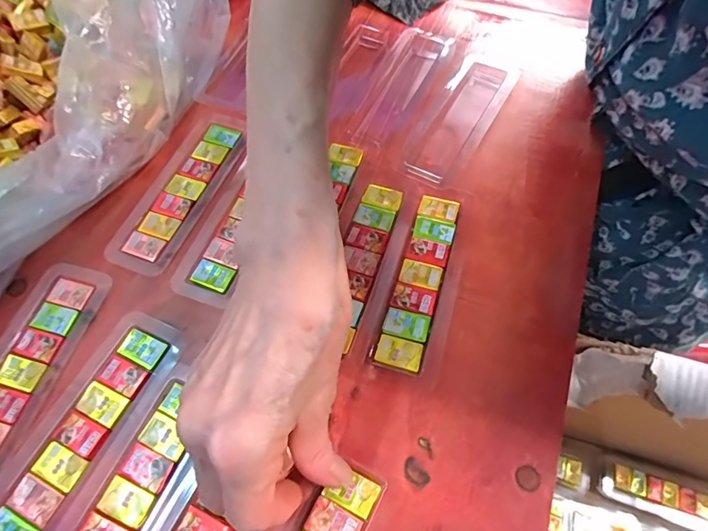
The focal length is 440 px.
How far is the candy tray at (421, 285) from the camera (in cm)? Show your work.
Endpoints: (439, 198), (392, 368)
True size ≈ 11.1 cm
Apparent size = √((439 - 392)² + (368 - 198)²) = 176 px
Depth = focal length · true size / apparent size = 440 · 11.1 / 176 = 27.8 cm
